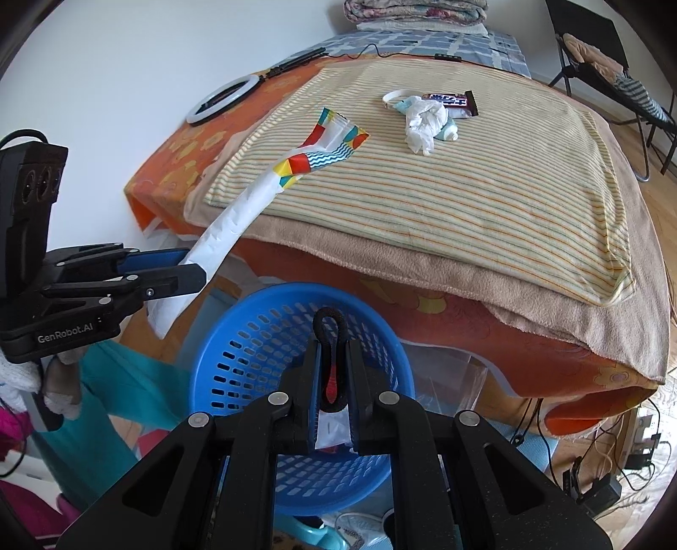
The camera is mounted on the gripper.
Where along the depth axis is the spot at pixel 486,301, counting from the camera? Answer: Approx. 16.9 cm.
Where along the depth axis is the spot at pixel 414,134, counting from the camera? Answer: Approx. 23.9 cm.
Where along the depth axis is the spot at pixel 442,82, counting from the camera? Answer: Approx. 32.0 cm.
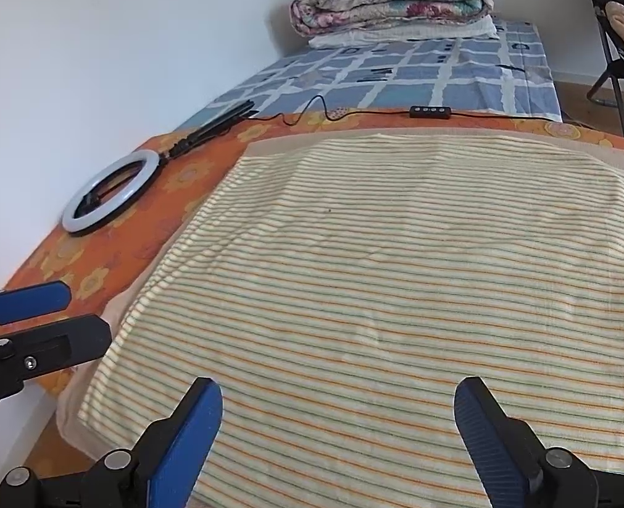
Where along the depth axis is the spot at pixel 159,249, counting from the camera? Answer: Approx. 49.5 cm.
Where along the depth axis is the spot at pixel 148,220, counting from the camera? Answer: Approx. 57.4 cm.
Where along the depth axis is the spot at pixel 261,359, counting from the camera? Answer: Approx. 29.9 cm.
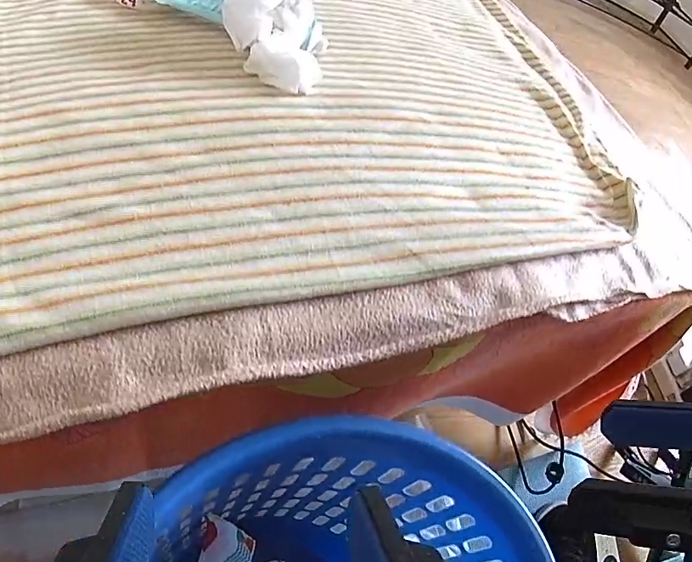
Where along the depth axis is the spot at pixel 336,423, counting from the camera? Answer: Approx. 24.0 cm.
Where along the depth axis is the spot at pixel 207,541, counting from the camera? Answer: Approx. 30.5 cm.
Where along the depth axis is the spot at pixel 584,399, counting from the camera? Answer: Approx. 51.1 cm.
